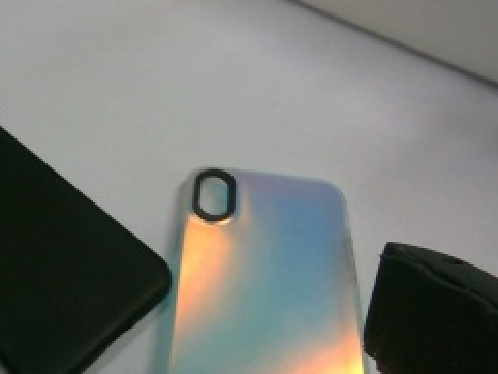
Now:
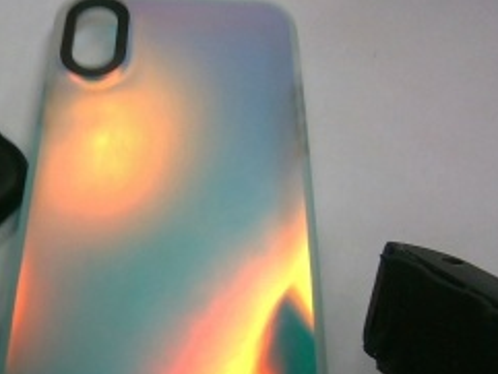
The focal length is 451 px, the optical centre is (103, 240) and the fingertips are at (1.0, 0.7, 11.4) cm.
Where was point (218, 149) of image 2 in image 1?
[295, 274]
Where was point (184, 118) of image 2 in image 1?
[272, 252]
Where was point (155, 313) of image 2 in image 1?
out of view
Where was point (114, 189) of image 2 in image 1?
[227, 293]
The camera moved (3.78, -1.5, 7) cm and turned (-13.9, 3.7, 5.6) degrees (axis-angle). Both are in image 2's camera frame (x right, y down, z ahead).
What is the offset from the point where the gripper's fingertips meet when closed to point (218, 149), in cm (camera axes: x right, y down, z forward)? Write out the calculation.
Match in image 1: (295, 274)
Lens distortion: small
Corrected for the turn = (295, 274) rotated by (13.9, -3.7, -5.6) degrees = (261, 147)
Shift in x = 261 - 218 = 43 px
Pixels from centre = 261 - 103 = 158 px
Depth = (focal length * move right - pixels from centre * move ahead) / shift = (451 * 3.78 - 158 * 7) / 43 = (1704.78 - 1106) / 43 = 598.78 / 43 = 13.9 cm
Right of the camera = (x - centre x) * depth / focal length = (218 - 103) * 13.9 / 451 = 3.5 cm
Down from the camera = (y - centre y) * depth / focal length = (149 - 240) * 13.9 / 451 = -2.8 cm
Offset = (right, down, depth) - fingertips = (3.5, -2.8, 13.9) - (1.0, 0.7, 11.4) = (2.5, -3.5, 2.5) cm
Is that point where the fingertips would close? no
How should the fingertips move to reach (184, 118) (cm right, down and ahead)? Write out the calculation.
Match in image 1: (272, 252)
Lens distortion: small
Corrected for the turn = (272, 252) rotated by (13.9, -3.7, -5.6) degrees = (239, 127)
Shift in x = 239 - 184 = 55 px
Pixels from centre = 239 - 103 = 136 px
Depth = (focal length * move right - pixels from centre * move ahead) / shift = (451 * 3.78 - 136 * 7) / 55 = (1704.78 - 952) / 55 = 752.78 / 55 = 13.7 cm
Right of the camera = (x - centre x) * depth / focal length = (184 - 103) * 13.7 / 451 = 2.5 cm
Down from the camera = (y - centre y) * depth / focal length = (118 - 240) * 13.7 / 451 = -3.7 cm
Offset = (right, down, depth) - fingertips = (2.5, -3.7, 13.7) - (1.0, 0.7, 11.4) = (1.5, -4.4, 2.3) cm
Is that point where the fingertips would close? no
